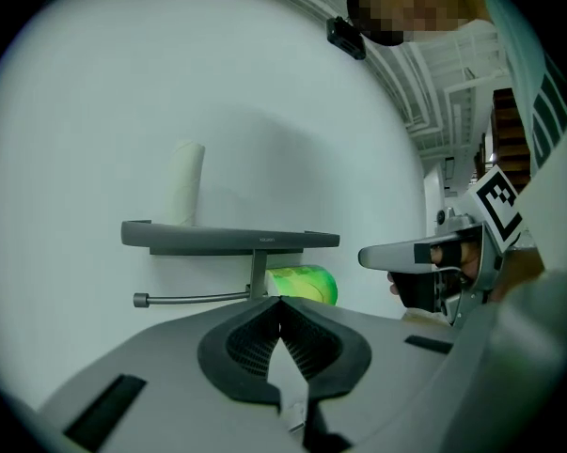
Does the shelf located at (229, 236) appear deeper in the image than the spot at pixel (171, 245)?
Answer: yes
I need to know which of the spot at pixel (266, 132) and the spot at pixel (228, 161) is farther from the camera.
Answer: the spot at pixel (266, 132)
Distance of the spot at pixel (210, 274) from the lens?
Answer: 205 millimeters
Range to the spot at pixel (344, 271)?
Answer: 398 millimeters
Quick one: depth of the spot at pixel (300, 350)?
Answer: 78 millimeters
How far into the scene is the spot at pixel (220, 206), counting from the camera?
Answer: 211 millimeters
